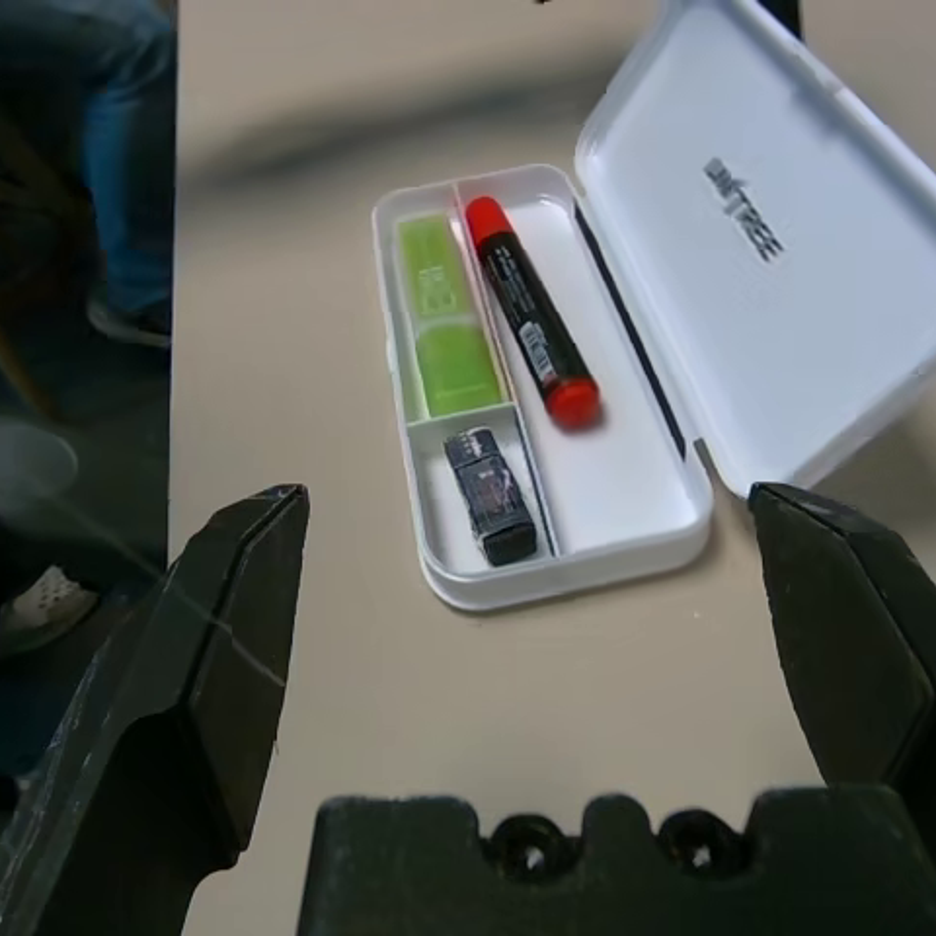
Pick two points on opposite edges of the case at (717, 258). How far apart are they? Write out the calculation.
True size ≈ 16.5 cm
Edge pixels: (407, 473), (893, 137)
Size in pixels = sqrt((893 - 407)^2 + (473 - 137)^2) = 591 px
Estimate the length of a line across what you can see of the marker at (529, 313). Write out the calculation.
True size ≈ 1.7 cm
Edge pixels: (509, 324), (552, 302)
Size in pixels = sqrt((552 - 509)^2 + (324 - 302)^2) = 48 px
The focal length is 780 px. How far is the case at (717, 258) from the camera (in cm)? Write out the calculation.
Distance = focal length * true size / size in pixels = 780 * 16.5 / 591 = 21.8 cm
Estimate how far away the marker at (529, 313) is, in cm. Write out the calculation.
Distance = focal length * true size / size in pixels = 780 * 1.7 / 48 = 27.6 cm
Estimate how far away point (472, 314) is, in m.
0.284
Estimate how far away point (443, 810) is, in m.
0.064
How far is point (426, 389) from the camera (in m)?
0.266
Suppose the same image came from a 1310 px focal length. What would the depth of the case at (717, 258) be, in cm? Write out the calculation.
Distance = focal length * true size / size in pixels = 1310 * 16.5 / 591 = 36.6 cm
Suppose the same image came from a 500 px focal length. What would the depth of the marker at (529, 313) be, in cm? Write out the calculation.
Distance = focal length * true size / size in pixels = 500 * 1.7 / 48 = 17.7 cm
